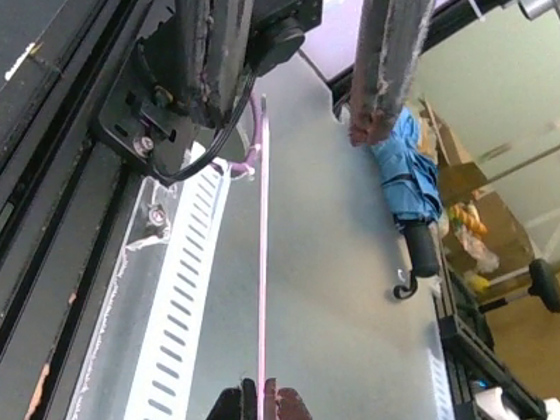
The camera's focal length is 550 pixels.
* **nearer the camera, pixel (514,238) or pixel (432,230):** Pixel (432,230).
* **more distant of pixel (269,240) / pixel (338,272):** Pixel (338,272).
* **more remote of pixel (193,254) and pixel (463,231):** Pixel (463,231).
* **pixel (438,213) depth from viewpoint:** 718 millimetres.
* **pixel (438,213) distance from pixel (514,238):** 3083 millimetres.
